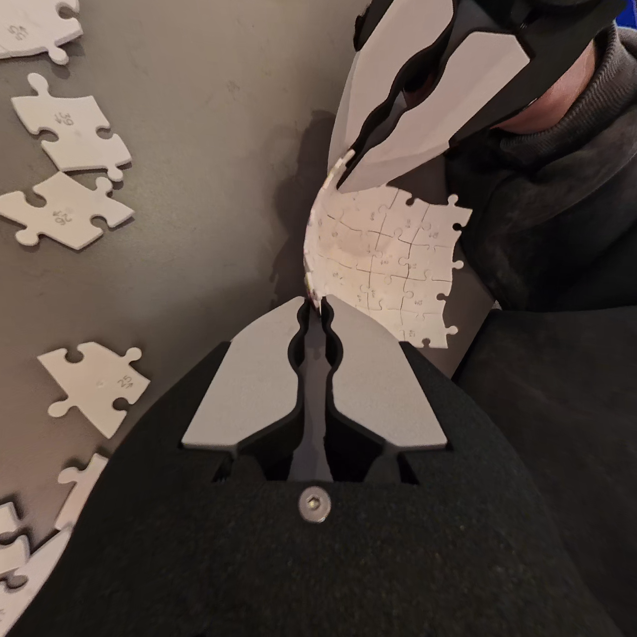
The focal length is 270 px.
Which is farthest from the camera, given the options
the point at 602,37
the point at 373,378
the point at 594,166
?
the point at 594,166

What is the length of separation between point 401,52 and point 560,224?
0.231 meters

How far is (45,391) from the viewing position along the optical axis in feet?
0.337

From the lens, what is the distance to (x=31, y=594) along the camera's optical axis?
9.7 cm

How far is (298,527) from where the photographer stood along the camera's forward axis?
0.046 meters

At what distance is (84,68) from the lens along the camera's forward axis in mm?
114

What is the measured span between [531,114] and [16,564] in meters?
0.328

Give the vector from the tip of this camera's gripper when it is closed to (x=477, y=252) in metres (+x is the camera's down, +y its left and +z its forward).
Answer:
(-0.059, -0.167, 0.136)

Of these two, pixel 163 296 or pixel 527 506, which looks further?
pixel 163 296

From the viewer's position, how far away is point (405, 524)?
4.6cm

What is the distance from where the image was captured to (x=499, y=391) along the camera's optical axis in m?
0.229

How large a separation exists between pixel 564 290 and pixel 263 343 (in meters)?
0.331

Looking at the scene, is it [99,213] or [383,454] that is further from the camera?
[99,213]

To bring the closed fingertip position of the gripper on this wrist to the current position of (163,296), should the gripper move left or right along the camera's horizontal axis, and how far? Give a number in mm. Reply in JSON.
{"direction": "left", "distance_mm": 72}

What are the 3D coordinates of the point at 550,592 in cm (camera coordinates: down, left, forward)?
(4.1, -3.5, 4.0)

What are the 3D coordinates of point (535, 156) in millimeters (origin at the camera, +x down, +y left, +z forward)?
(-124, -166, 204)

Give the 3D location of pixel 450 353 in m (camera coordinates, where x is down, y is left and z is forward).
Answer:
(0.034, -0.127, 0.259)

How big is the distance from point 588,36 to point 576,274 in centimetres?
22.8

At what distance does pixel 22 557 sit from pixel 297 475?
0.114 metres

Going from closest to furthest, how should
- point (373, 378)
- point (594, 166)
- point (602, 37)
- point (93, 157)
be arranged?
point (373, 378)
point (93, 157)
point (602, 37)
point (594, 166)

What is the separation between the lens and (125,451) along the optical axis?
6.1 centimetres

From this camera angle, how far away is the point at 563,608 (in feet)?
0.128

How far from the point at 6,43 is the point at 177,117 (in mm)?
57

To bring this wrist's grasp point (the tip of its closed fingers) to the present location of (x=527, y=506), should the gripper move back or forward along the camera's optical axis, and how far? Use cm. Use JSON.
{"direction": "back", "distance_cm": 9.1}

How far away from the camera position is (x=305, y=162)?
175mm

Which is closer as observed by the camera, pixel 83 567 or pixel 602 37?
pixel 83 567

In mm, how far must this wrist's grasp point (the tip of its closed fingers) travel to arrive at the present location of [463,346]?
202
